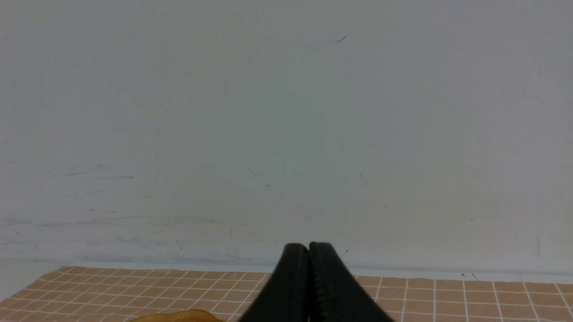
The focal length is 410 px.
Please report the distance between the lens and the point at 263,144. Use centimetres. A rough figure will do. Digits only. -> 79
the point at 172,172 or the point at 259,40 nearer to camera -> point at 259,40
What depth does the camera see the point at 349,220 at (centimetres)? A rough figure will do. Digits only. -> 79
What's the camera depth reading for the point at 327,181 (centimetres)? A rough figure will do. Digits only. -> 77
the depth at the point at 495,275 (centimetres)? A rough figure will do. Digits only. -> 73
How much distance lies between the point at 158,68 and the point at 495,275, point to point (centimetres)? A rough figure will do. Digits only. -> 74
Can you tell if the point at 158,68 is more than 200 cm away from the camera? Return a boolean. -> False
